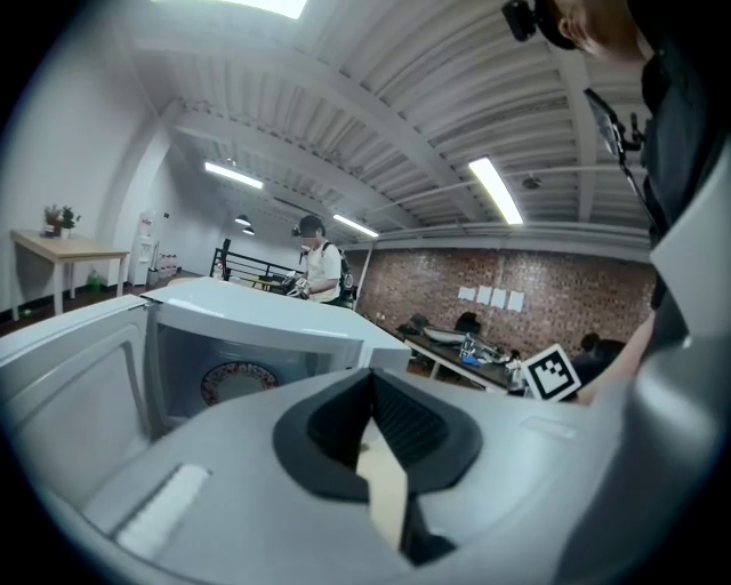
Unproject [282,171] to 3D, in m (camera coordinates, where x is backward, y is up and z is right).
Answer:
(-3.106, 2.480, -1.803)

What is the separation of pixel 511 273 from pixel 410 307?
216.3 centimetres

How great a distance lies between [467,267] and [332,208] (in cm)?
377.5

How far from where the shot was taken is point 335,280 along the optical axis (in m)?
1.44

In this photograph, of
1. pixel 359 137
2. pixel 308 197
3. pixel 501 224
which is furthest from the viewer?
pixel 308 197

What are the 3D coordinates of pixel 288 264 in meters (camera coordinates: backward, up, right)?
(-5.170, 0.713, -2.470)

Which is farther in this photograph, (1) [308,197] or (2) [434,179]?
(1) [308,197]

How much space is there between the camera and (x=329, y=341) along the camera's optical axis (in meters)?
0.27

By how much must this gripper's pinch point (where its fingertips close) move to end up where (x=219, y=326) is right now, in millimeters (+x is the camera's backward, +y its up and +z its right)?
(-82, 0, -208)

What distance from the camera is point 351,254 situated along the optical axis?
6.08 metres

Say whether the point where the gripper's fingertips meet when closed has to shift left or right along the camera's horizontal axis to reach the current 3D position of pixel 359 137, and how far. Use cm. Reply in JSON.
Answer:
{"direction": "left", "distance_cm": 10.6}

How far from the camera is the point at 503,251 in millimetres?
2523

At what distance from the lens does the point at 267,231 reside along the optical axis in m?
4.69

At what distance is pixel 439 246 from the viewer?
363.1 centimetres

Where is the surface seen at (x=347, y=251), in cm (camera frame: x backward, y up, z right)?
(-606.7, 125.5, -66.9)

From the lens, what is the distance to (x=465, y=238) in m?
3.15

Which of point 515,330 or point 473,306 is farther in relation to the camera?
point 473,306

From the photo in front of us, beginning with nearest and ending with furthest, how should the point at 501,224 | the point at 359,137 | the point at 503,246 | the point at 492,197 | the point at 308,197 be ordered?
1. the point at 492,197
2. the point at 359,137
3. the point at 501,224
4. the point at 503,246
5. the point at 308,197

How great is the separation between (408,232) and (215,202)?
5.57 metres

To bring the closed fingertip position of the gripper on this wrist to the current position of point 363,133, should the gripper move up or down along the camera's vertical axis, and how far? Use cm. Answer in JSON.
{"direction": "up", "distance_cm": 203.5}

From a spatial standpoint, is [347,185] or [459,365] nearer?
[459,365]

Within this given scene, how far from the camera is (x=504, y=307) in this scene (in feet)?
7.71

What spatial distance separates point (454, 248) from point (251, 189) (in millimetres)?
5315

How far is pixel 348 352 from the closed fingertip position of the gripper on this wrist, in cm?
18.6

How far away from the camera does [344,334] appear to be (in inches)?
11.31

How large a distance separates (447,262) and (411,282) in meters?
0.98

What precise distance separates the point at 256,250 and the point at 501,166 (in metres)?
5.91
